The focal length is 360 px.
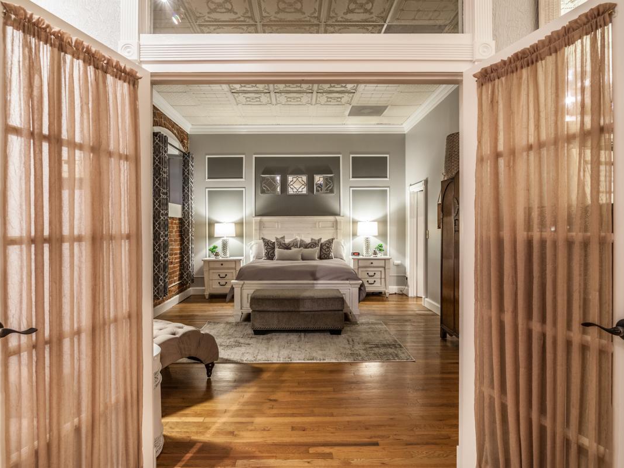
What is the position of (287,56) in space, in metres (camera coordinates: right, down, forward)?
(-0.13, -0.93, 1.92)

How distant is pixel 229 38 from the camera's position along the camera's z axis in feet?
6.29

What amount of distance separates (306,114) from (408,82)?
479 cm

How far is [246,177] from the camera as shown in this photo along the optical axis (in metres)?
7.38

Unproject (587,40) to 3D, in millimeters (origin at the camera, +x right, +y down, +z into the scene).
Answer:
(988, -697, 1318)

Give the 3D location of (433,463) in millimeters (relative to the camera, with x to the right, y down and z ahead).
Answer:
(714, 1342, 2143)

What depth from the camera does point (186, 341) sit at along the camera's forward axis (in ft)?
10.0

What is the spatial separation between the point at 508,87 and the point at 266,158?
6.12m

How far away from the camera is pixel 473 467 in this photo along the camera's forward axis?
1.91 metres

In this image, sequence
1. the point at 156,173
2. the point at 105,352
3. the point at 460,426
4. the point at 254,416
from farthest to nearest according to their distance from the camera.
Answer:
the point at 156,173 → the point at 254,416 → the point at 460,426 → the point at 105,352

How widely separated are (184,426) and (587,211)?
2656 mm

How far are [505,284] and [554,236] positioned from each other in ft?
0.96

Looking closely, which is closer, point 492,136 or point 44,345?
point 44,345

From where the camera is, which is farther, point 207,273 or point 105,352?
point 207,273

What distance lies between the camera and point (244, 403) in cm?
286

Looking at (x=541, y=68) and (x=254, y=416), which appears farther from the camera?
(x=254, y=416)

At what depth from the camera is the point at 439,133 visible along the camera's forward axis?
18.6 feet

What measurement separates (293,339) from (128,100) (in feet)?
11.0

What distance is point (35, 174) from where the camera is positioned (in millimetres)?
1286

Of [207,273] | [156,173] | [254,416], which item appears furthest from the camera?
[207,273]

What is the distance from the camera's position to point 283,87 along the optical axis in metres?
5.34

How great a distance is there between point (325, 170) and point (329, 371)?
4730mm

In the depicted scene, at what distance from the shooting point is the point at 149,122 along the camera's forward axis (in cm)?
194
